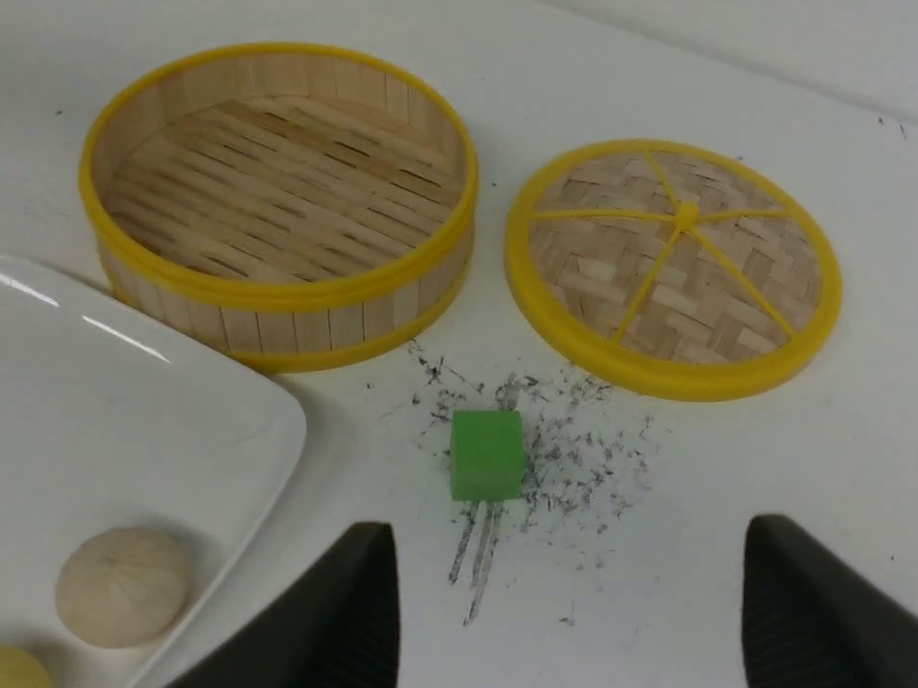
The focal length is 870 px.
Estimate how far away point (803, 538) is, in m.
0.108
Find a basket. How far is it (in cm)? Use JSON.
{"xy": [278, 163], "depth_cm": 55.0}
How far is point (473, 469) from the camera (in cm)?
42.9
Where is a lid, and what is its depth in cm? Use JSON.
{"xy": [675, 272], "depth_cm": 53.3}
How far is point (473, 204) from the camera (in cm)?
51.2
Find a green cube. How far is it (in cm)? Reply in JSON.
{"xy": [488, 432], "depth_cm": 43.9}
